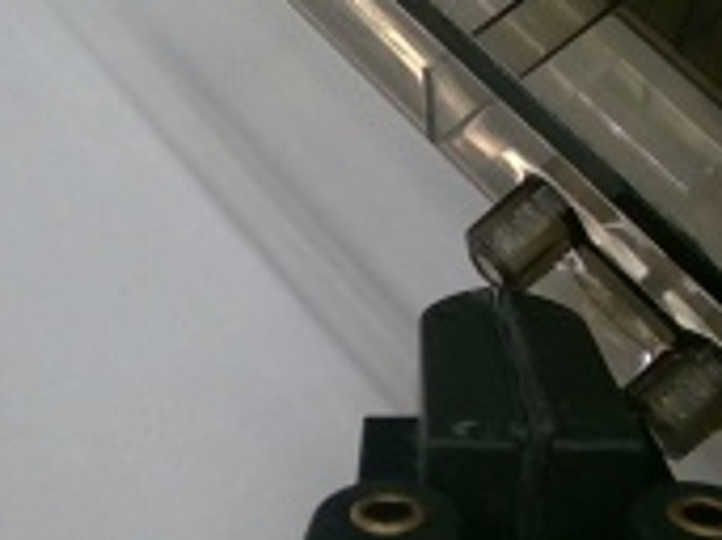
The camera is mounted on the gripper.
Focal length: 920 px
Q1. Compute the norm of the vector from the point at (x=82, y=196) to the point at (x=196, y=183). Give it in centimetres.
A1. 2.1 centimetres.

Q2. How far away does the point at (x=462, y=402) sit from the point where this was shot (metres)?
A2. 0.078 metres.

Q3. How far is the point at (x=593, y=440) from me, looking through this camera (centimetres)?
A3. 7.1 centimetres.

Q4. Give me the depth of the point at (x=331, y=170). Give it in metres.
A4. 0.165 metres.

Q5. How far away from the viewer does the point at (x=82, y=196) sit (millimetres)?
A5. 167 millimetres.

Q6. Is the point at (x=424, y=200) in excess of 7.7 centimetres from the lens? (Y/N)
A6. Y.

